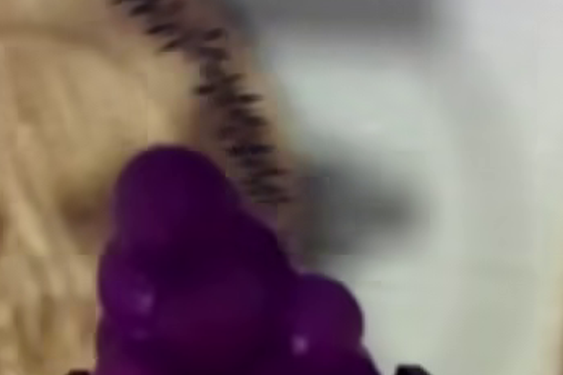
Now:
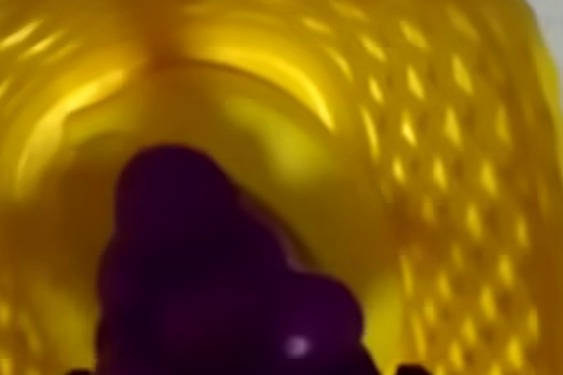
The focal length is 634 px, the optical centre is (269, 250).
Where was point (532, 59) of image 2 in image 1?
out of view
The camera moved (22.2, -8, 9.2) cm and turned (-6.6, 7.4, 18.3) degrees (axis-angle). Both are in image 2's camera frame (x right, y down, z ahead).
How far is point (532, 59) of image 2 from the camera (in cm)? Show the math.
Same point in image 1: out of view, so can't triangulate
Estimated depth ≈ 13.1 cm
